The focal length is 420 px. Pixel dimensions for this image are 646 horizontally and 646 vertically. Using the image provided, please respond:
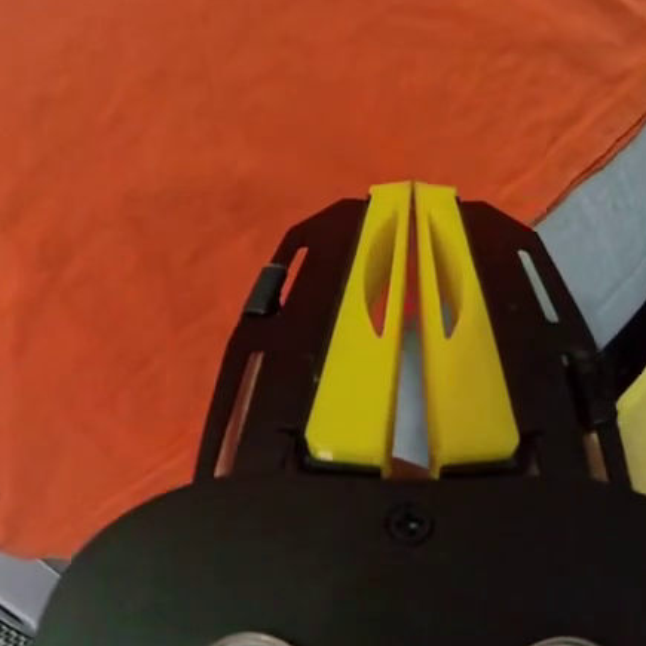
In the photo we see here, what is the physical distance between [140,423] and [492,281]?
0.192 metres

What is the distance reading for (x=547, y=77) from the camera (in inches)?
7.33

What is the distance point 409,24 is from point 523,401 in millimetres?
187

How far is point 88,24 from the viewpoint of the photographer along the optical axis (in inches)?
5.65

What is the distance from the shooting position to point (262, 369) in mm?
82

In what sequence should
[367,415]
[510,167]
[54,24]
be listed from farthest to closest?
[510,167] → [54,24] → [367,415]

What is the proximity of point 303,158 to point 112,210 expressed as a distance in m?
0.091

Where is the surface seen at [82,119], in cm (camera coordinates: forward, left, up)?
(15.9, 11.2, 8.0)

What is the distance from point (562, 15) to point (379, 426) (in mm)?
253

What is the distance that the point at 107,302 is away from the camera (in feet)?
0.619

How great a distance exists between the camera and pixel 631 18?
0.565 ft

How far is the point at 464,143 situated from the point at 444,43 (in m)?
0.054

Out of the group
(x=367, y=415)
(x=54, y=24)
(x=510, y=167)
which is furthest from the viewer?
(x=510, y=167)

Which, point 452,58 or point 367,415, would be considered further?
point 452,58

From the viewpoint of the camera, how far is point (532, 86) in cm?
18.7

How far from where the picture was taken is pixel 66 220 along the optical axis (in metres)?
0.173

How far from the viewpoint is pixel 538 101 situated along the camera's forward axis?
0.625ft

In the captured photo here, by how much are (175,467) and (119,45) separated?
0.208 meters

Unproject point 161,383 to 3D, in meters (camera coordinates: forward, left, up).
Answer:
(0.207, 0.080, -0.033)

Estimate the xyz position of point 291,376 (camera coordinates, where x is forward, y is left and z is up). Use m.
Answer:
(0.080, 0.006, -0.010)

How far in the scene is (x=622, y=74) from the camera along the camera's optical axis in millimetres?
189

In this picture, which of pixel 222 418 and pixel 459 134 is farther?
pixel 459 134

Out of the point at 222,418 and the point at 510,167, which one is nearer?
the point at 222,418
